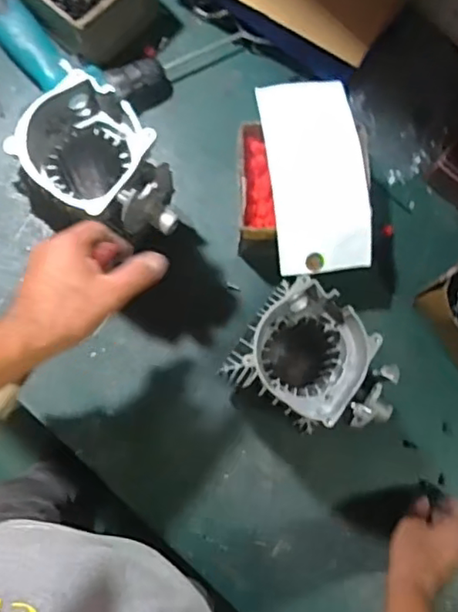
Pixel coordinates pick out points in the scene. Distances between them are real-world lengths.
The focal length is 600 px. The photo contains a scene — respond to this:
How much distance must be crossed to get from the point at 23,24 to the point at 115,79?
12.9 cm

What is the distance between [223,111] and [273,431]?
42.8cm

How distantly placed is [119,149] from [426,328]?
0.437 metres

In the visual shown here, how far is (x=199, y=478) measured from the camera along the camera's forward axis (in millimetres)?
726

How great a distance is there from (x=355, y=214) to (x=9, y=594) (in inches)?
20.79

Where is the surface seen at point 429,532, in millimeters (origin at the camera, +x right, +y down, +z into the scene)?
(222, 251, 638)

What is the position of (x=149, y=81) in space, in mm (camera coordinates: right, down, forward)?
(-100, -283, 778)

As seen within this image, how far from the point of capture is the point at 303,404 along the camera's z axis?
1.907 feet

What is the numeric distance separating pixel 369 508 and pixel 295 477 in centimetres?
10.7

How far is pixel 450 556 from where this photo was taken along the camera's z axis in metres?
0.632

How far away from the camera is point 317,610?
2.334 feet

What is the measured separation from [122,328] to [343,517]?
367mm

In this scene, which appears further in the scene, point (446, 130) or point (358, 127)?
point (446, 130)

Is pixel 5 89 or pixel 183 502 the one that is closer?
pixel 183 502

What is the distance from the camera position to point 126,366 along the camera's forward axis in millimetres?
743

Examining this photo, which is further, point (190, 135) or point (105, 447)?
point (190, 135)

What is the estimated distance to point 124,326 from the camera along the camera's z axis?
29.54 inches

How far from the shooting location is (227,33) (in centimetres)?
83.0

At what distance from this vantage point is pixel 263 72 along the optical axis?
822 mm

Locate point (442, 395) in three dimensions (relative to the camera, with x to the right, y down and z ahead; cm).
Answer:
(27.4, 11.6, 74.8)

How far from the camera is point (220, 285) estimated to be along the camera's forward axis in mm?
753
